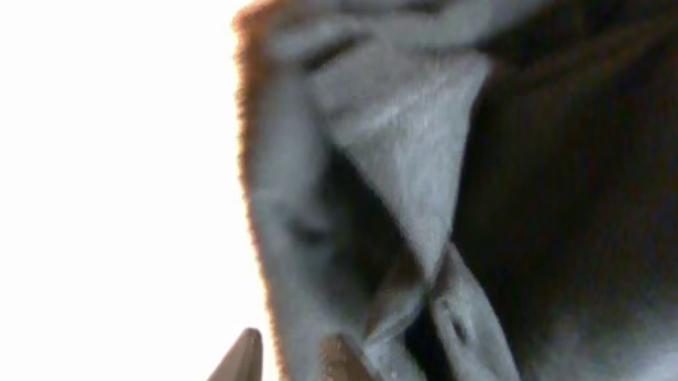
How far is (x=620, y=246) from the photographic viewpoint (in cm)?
14.6

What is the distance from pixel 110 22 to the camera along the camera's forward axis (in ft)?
0.358

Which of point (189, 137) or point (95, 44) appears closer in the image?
point (95, 44)

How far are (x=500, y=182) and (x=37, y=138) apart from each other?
0.144 meters

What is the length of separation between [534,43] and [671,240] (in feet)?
0.278

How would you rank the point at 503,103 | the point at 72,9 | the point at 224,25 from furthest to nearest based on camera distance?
the point at 503,103, the point at 224,25, the point at 72,9

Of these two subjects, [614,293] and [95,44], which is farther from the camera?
[614,293]

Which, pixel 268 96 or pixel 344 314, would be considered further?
pixel 344 314

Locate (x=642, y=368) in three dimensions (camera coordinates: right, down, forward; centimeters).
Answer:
(8.2, 4.8, 14.2)

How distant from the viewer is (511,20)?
17.8cm

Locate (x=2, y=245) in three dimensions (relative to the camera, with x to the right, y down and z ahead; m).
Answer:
(-0.085, 0.014, 0.118)

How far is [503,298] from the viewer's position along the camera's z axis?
0.546 feet

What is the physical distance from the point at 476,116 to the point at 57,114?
0.441 ft

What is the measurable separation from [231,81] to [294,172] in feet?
0.118

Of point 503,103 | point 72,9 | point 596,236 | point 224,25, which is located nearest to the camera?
point 72,9

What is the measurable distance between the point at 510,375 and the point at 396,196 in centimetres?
6.3

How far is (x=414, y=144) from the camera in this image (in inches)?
5.70

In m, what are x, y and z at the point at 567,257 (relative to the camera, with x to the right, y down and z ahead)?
(0.069, 0.020, 0.156)

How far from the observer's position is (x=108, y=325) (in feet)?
0.483

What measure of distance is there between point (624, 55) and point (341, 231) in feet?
0.360

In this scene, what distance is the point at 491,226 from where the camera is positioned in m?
0.177

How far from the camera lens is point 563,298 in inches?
6.00

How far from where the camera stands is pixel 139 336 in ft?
0.512
